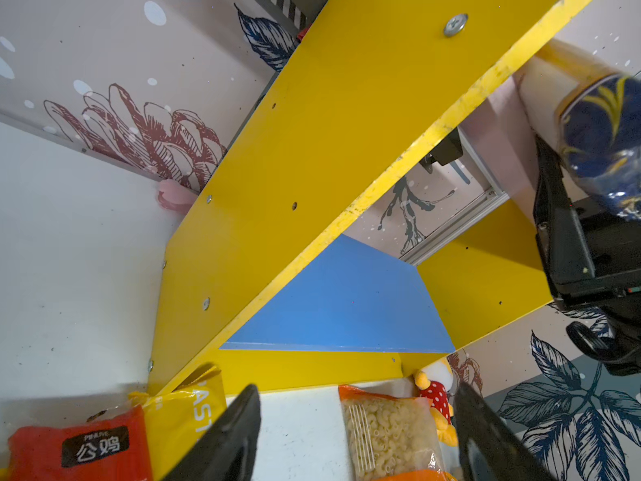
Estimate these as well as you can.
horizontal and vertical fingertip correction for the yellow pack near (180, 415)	0.173 m to the left; 0.183 m down.
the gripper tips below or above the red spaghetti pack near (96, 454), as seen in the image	Above.
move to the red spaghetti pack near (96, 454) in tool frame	0.196 m to the left; 0.143 m down; 0.058 m forward.
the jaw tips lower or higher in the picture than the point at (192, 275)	Lower.
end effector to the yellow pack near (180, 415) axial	0.111 m.
